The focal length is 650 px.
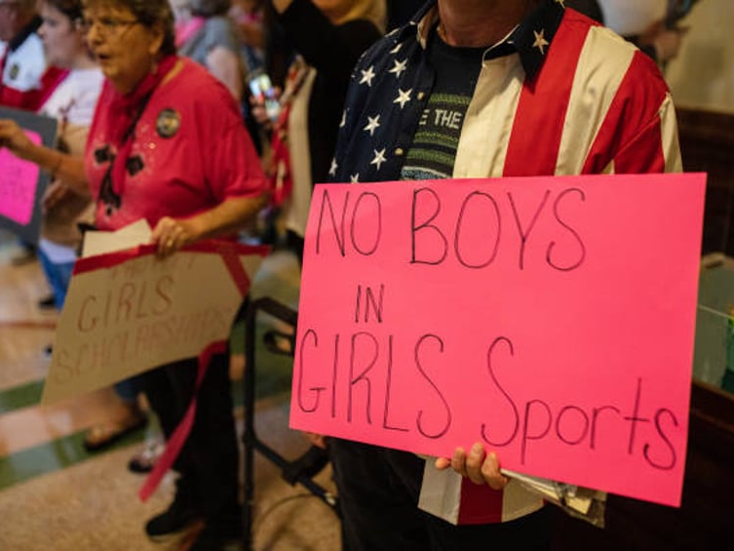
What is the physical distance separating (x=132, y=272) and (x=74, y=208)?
0.96 meters

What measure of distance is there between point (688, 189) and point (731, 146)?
1615mm

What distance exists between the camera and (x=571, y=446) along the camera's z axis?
0.75 metres

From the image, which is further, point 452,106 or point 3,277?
point 3,277

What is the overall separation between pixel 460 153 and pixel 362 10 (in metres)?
1.14

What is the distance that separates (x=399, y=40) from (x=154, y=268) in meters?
0.77

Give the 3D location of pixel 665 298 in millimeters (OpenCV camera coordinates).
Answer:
(311, 24, 691)

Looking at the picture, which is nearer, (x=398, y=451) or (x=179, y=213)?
(x=398, y=451)

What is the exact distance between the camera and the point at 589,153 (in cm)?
82

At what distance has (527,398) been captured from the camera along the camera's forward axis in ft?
2.52

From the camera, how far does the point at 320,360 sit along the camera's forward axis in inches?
35.0

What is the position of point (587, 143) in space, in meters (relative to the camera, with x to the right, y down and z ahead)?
(0.27, -0.16, 0.82)

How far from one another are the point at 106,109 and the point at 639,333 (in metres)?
1.46

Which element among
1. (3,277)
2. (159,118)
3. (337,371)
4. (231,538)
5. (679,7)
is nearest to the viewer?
(337,371)

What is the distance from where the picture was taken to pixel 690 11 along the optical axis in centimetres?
221

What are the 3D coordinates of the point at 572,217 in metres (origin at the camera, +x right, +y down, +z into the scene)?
(0.23, -0.06, 0.74)

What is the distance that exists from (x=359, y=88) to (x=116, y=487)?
67.3 inches

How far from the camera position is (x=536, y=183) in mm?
751

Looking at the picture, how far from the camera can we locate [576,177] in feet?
2.39

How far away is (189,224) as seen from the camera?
151cm

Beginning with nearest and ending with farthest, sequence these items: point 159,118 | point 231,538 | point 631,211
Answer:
point 631,211
point 159,118
point 231,538

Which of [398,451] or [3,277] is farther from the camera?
[3,277]

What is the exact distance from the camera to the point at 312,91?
6.42 ft
